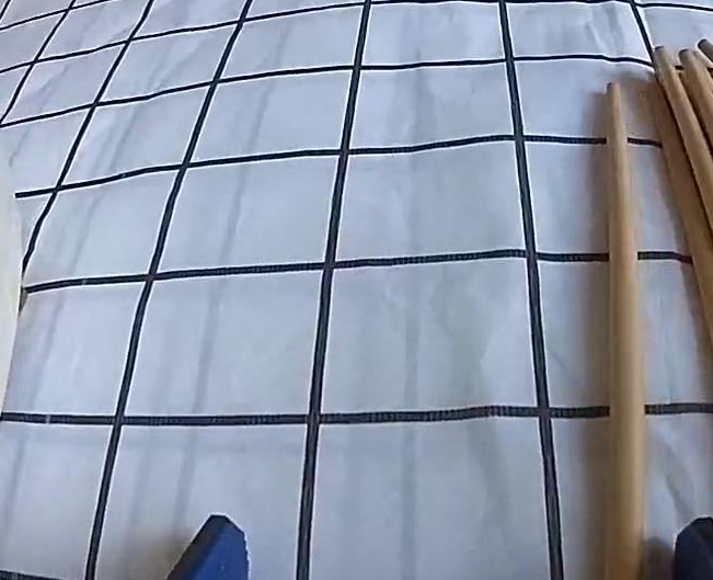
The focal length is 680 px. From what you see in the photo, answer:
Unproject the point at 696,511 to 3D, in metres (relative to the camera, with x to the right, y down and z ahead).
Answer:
(0.063, 0.041, 0.109)

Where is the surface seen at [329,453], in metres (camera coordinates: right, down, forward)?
(-0.006, 0.032, 0.131)

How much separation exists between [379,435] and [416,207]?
60 millimetres

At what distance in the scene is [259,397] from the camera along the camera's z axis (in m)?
0.141

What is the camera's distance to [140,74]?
0.735ft

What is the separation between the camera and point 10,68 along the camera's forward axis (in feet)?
0.823

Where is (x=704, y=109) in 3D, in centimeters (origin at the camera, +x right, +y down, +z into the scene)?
(9.3, -5.2, 16.1)

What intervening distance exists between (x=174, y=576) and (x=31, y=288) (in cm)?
11.1

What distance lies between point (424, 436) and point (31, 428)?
0.312 ft

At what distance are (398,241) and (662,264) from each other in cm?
6.2

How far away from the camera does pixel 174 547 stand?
12.4 cm

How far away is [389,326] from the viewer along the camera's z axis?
145mm

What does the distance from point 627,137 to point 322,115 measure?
8.6 centimetres

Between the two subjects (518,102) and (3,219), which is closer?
(3,219)

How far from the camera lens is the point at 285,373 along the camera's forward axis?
0.143 meters

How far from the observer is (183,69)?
8.64 inches

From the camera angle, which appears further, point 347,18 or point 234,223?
point 347,18

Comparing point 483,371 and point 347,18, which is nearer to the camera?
point 483,371

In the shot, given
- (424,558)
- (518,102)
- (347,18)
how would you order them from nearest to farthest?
(424,558), (518,102), (347,18)

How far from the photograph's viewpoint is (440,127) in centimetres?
18.0

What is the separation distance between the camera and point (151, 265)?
0.169 m

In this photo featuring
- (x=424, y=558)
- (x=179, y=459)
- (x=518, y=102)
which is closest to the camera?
(x=424, y=558)
